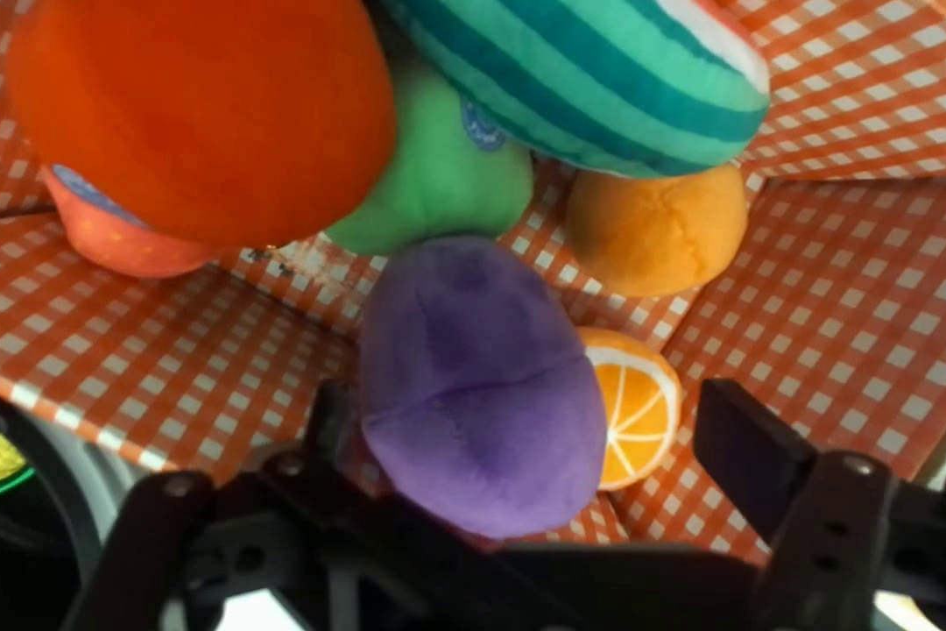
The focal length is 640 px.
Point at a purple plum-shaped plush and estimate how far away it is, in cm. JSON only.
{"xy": [483, 377], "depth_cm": 14.3}
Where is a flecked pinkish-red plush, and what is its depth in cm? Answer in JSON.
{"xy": [118, 242], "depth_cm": 17.9}
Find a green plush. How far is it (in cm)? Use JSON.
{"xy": [438, 166], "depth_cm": 17.0}
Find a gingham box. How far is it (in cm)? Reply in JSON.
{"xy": [840, 289], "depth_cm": 20.1}
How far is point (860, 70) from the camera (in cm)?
16.7
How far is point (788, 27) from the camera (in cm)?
16.6
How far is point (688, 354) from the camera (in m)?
0.240
